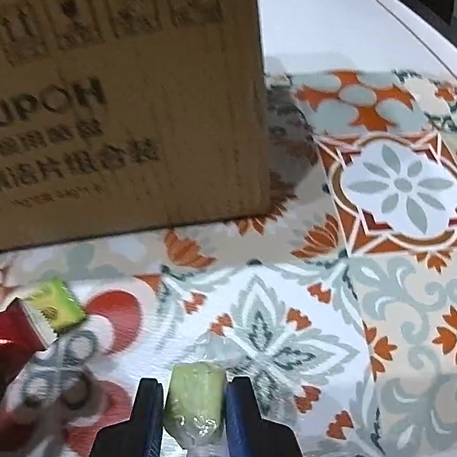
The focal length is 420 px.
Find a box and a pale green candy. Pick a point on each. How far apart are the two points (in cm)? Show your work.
Box: pixel (75, 85), depth: about 14.9 cm
Pale green candy: pixel (193, 406), depth: about 11.9 cm
Gap across the image: about 12.2 cm
Depth gap = 14.9 - 11.9 = 3.0 cm
Distance = sqrt(gap across the image^2 + depth gap^2) = sqrt(12.2^2 + 3.0^2) = 12.6 cm
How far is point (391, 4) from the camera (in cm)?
40.2
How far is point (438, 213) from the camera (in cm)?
20.4
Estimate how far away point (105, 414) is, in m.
0.171
